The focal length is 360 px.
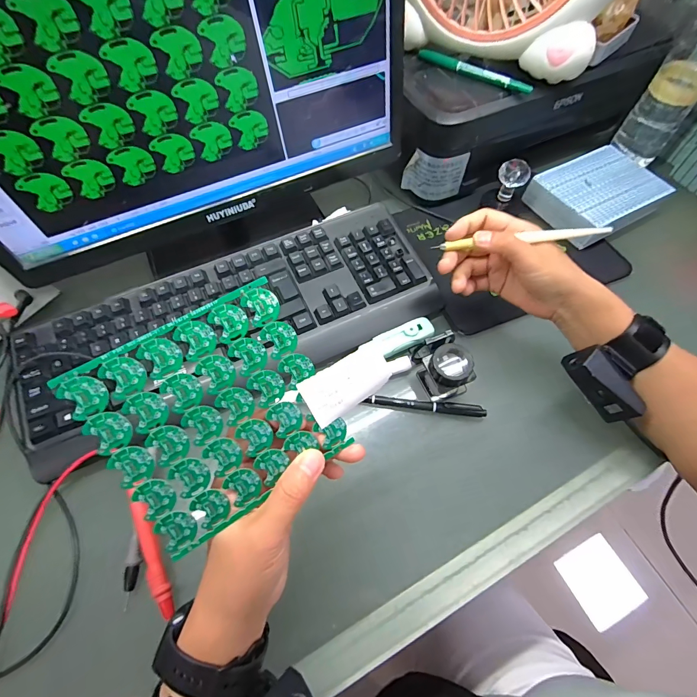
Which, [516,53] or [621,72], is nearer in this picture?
[516,53]

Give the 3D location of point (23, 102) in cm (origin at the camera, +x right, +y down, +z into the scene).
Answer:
(-24.5, -18.5, 27.2)

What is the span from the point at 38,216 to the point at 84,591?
12.84 inches

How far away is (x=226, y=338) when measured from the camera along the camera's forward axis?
0.679 ft

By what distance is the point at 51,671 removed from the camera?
0.267 m

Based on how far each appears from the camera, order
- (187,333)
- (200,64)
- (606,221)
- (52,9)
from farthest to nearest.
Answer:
(606,221)
(200,64)
(52,9)
(187,333)

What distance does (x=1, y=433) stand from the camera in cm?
34.7

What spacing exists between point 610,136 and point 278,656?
0.733 m

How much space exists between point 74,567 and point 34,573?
0.103 feet

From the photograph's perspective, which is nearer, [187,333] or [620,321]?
[187,333]

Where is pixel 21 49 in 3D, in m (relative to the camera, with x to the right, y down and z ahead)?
(-0.230, -0.209, 0.254)

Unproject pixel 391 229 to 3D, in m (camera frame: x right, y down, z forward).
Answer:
(0.052, -0.144, 0.437)

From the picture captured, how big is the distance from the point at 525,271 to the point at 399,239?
16.6 cm

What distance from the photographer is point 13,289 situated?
0.378m

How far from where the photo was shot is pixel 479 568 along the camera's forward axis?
0.984ft

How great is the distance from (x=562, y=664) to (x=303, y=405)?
52.0 cm

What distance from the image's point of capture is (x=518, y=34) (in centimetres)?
38.9

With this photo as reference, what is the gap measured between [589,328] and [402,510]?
9.36 inches

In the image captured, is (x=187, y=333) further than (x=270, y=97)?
No

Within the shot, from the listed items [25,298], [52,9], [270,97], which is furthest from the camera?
[25,298]

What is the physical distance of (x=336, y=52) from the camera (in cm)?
34.0

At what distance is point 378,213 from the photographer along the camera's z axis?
44.5cm

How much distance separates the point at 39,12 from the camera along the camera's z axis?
246mm
